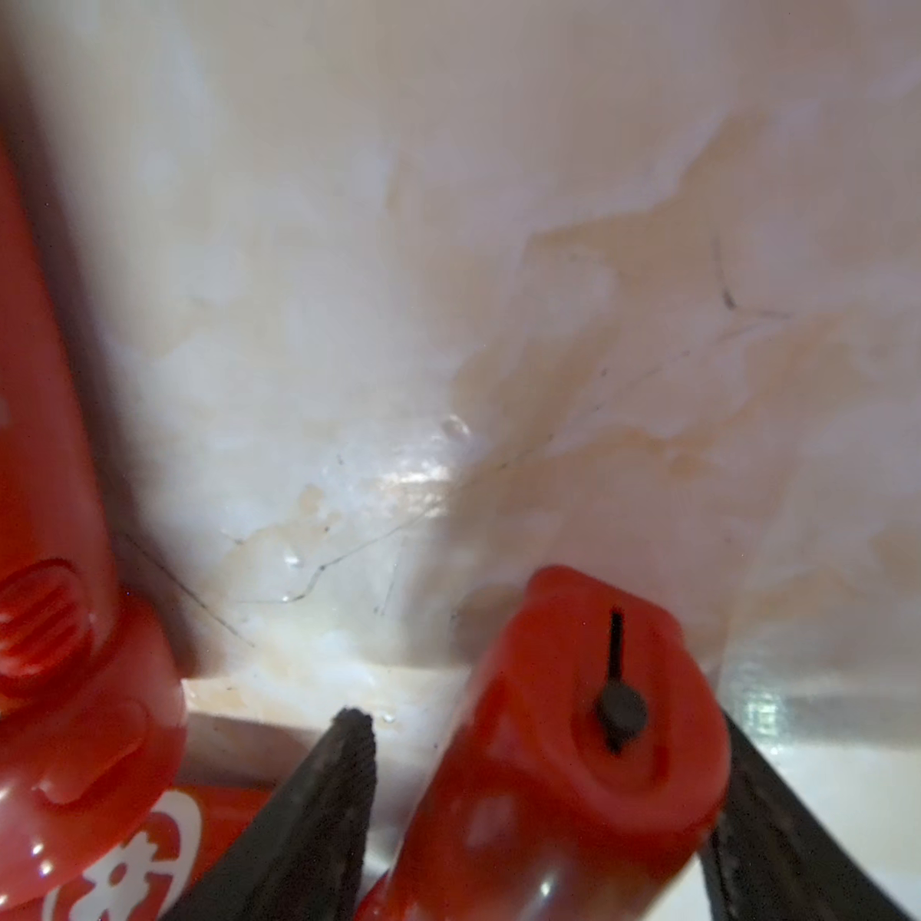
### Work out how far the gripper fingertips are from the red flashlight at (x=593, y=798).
4.3 centimetres

